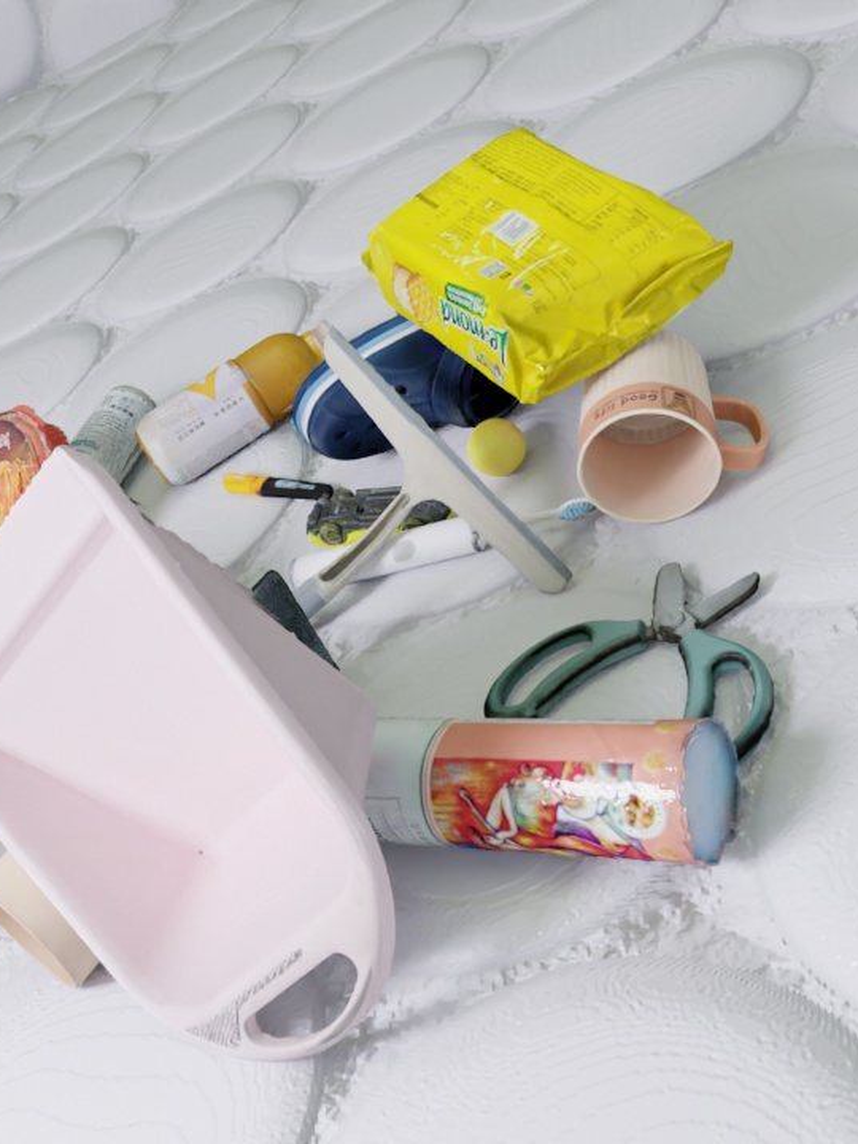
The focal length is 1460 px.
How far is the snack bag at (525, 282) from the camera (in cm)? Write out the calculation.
Opposite edges: (435, 179), (652, 337)
True size across the view: about 17.7 cm
Size in the image = sqrt((652 - 435)^2 + (337 - 179)^2) = 268 px
Depth = focal length * true size / size in the image = 1460 * 17.7 / 268 = 96.4 cm
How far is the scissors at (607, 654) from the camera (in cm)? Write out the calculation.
Opposite edges: (495, 679), (769, 725)
True size across the view: about 15.1 cm
Size in the image = sqrt((769 - 495)^2 + (725 - 679)^2) = 278 px
Depth = focal length * true size / size in the image = 1460 * 15.1 / 278 = 79.3 cm
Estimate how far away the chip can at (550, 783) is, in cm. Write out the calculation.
Opposite edges: (364, 793), (736, 790)
True size across the view: about 18.8 cm
Size in the image = sqrt((736 - 364)^2 + (793 - 790)^2) = 372 px
Depth = focal length * true size / size in the image = 1460 * 18.8 / 372 = 73.8 cm
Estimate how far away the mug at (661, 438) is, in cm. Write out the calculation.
Opposite edges: (601, 511), (752, 404)
True size across the view: about 11.5 cm
Size in the image = sqrt((752 - 601)^2 + (511 - 404)^2) = 185 px
Depth = focal length * true size / size in the image = 1460 * 11.5 / 185 = 90.8 cm
